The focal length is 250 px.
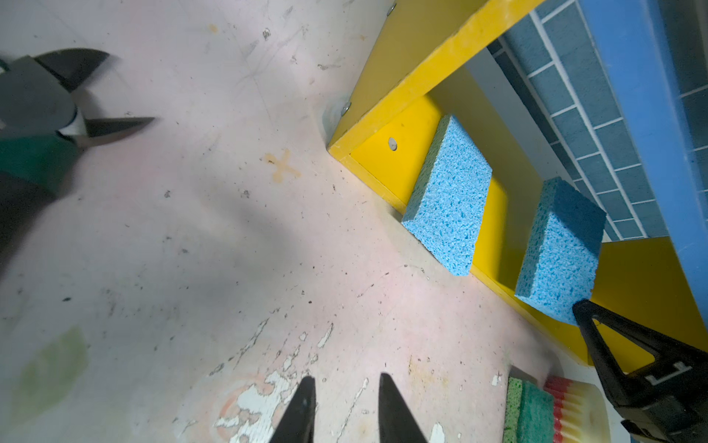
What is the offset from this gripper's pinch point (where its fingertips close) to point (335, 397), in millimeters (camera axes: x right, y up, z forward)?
(-5, -42, 66)

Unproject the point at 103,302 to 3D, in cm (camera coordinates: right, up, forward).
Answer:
(-10.4, -2.4, 10.7)

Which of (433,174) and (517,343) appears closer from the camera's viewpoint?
(433,174)

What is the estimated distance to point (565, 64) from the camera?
14.79 inches

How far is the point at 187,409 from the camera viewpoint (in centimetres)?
11.8

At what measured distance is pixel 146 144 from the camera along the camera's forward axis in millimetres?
123

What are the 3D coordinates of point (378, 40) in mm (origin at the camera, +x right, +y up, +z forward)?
(30, 167, 220)

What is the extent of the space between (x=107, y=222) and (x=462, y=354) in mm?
275

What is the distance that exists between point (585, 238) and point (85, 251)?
0.381m

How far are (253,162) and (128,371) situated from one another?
11.3cm

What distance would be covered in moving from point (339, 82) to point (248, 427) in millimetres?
224

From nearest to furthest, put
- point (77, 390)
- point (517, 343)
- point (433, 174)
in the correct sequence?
1. point (77, 390)
2. point (433, 174)
3. point (517, 343)

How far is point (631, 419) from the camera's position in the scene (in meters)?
0.173

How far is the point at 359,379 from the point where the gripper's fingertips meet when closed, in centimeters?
8.6

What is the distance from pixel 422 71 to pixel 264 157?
9.8 centimetres

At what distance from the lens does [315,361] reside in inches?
6.12

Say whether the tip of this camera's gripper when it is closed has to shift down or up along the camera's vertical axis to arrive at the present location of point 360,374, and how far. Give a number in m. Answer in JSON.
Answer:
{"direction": "down", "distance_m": 0.034}

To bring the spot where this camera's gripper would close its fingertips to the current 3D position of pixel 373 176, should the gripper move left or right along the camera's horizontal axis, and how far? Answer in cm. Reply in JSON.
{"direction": "right", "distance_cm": 2.3}

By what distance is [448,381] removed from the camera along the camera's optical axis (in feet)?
0.726

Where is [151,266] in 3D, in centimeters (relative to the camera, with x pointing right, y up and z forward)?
(-9.1, -1.0, 11.8)

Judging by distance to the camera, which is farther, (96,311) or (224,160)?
(224,160)

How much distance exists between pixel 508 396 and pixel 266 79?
361 mm

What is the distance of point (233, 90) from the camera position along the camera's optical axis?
150mm

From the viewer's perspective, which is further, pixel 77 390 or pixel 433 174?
pixel 433 174

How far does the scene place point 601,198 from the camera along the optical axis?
566mm

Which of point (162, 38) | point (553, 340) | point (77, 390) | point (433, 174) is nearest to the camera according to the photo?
point (77, 390)

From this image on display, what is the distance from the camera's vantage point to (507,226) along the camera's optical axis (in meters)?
0.292
